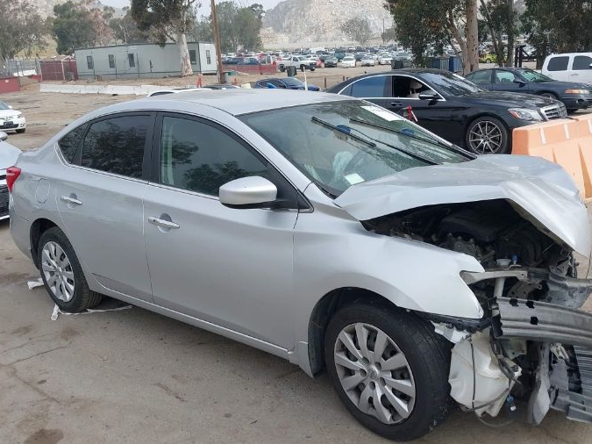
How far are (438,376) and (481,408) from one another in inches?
9.7

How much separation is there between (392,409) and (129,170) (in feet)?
7.97

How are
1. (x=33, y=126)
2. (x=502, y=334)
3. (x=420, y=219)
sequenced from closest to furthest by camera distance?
(x=502, y=334) < (x=420, y=219) < (x=33, y=126)

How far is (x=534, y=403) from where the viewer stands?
298 centimetres

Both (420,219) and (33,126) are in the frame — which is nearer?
(420,219)

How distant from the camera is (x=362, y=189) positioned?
10.9ft

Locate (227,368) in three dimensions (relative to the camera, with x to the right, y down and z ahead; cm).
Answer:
(-45, 96, 415)

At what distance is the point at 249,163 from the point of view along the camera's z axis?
370cm

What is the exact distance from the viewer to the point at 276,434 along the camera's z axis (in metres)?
3.38

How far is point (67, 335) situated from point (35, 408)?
1054 millimetres

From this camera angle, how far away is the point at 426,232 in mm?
3458

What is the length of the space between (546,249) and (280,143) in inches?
63.7

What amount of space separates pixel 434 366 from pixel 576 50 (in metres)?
29.9

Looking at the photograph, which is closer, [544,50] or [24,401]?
[24,401]

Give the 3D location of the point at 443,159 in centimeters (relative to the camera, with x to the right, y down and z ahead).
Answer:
(100, -43, 426)

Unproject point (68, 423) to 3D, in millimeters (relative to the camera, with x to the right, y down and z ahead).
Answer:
(-1286, 1140, 3622)

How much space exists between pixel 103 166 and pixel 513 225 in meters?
2.91

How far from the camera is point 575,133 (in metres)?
7.87

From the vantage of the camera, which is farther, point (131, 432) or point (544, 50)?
point (544, 50)

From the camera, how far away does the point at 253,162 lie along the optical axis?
3.68 meters

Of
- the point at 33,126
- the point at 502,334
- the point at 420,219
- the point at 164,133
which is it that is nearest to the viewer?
the point at 502,334

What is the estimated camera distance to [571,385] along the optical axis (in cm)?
324

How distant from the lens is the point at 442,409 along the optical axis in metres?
3.01
